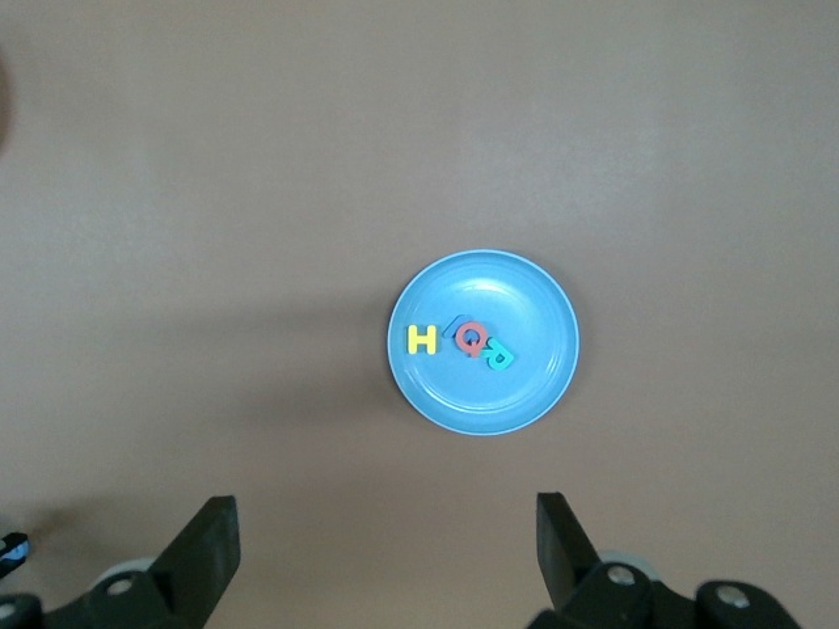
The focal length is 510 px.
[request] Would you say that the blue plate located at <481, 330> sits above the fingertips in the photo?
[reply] yes
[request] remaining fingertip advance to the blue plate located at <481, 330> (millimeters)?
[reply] about 371 mm
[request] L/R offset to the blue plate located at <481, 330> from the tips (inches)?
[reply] 3.0 in to the right
